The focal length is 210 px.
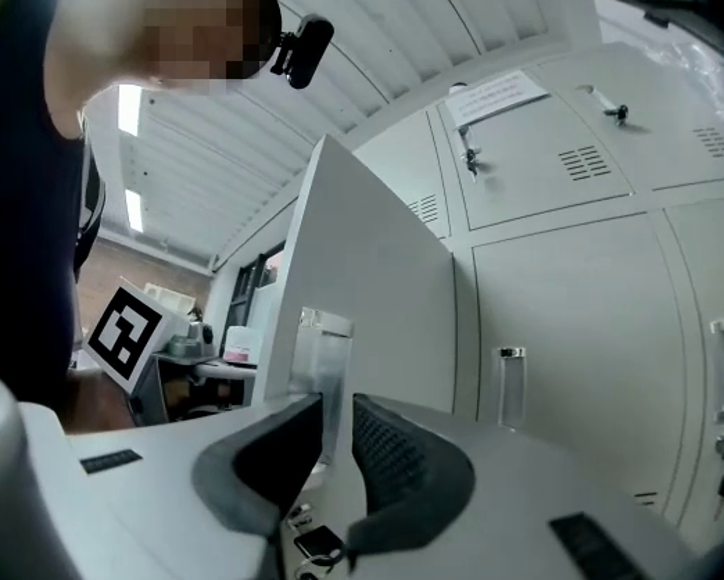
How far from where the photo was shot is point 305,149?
1.60 metres

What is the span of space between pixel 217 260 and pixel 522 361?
4.45 meters

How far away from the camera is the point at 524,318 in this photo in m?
0.23

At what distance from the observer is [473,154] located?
0.31m

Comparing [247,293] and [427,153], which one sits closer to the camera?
[427,153]

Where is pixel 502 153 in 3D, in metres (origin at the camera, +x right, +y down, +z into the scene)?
(0.248, -0.235, 0.295)

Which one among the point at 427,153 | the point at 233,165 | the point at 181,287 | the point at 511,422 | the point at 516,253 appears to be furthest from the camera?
the point at 181,287

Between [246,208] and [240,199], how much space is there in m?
0.18

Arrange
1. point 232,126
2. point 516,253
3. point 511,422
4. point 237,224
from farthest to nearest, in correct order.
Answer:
point 237,224, point 232,126, point 516,253, point 511,422

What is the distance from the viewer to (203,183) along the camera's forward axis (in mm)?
1856

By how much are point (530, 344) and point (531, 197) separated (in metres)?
0.21

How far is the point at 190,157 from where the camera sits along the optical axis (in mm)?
1507

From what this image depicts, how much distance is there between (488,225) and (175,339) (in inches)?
15.86

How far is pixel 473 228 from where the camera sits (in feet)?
0.99

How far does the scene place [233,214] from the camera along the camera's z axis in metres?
2.41

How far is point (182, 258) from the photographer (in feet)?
10.06

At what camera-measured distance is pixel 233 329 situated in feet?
4.57

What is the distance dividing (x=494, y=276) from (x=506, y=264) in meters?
0.02

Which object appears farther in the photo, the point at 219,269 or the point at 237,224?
the point at 219,269

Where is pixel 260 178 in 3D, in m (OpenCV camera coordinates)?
(-1.043, -1.173, 1.887)

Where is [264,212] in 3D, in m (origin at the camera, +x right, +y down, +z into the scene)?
(-1.176, -0.944, 2.307)

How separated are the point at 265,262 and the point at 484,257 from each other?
3100 mm

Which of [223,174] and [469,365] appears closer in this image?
[469,365]
